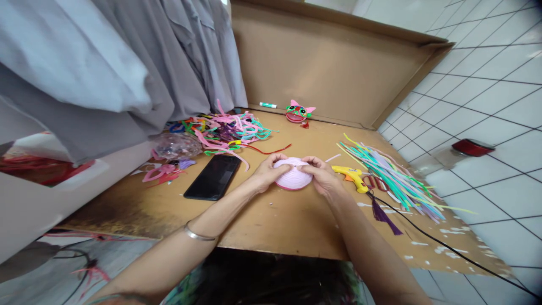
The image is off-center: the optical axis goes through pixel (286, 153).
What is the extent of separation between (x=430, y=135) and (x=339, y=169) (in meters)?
0.43

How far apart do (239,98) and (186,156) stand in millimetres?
390

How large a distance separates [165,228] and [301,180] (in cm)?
28.2

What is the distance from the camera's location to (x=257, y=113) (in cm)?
70.4

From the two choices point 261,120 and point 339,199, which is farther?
point 261,120

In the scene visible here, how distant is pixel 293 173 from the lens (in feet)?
0.96

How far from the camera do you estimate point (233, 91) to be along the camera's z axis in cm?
53.3

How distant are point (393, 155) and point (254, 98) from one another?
31.66 inches

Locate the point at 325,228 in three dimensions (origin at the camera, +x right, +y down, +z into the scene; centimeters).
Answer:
(8.7, 22.2, 29.4)

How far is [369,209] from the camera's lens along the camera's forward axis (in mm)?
348

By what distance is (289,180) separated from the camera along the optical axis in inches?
11.49

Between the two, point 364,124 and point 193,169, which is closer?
point 193,169

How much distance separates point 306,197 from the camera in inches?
13.56

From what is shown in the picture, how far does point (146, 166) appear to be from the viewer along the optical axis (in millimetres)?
338

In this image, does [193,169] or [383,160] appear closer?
[193,169]

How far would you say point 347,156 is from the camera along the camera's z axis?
0.52 m

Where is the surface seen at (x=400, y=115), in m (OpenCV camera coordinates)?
(0.571, -0.244, 0.665)

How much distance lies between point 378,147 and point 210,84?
75.7 cm

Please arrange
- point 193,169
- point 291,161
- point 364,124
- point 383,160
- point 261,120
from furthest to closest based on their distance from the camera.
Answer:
point 364,124, point 261,120, point 383,160, point 193,169, point 291,161

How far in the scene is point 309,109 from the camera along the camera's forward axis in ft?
2.08

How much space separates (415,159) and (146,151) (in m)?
0.92

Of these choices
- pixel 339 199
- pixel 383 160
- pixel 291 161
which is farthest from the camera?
pixel 383 160

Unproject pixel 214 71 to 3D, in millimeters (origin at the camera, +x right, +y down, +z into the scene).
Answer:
(-204, -303, 375)
